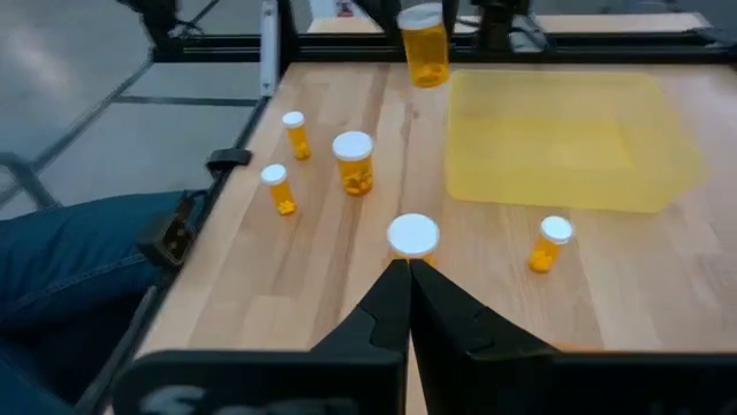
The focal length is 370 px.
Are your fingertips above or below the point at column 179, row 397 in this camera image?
above
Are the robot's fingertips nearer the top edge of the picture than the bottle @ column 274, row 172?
no
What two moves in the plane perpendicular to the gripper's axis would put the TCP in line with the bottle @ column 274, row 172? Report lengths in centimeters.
left: 11.4 and down: 4.9
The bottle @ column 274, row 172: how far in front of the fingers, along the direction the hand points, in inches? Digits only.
11.6
